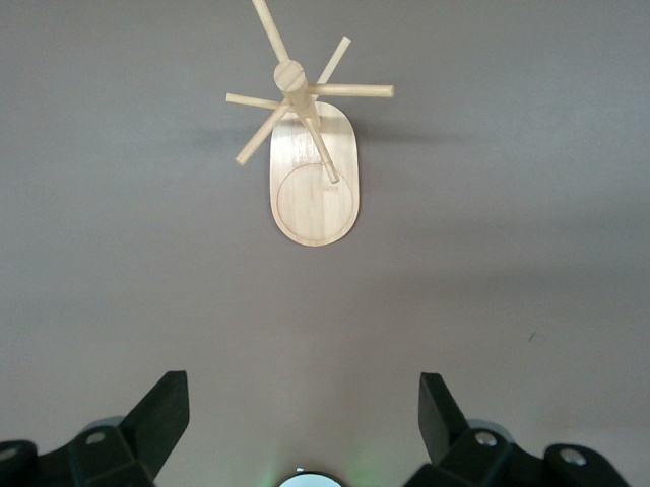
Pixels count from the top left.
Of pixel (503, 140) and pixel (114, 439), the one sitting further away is pixel (503, 140).
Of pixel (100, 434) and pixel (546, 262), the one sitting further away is pixel (546, 262).
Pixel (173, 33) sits 585 millimetres from the camera.
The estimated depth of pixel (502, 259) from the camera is 632 millimetres.
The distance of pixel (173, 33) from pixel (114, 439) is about 633 millimetres.
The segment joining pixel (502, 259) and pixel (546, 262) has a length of 73 millimetres.
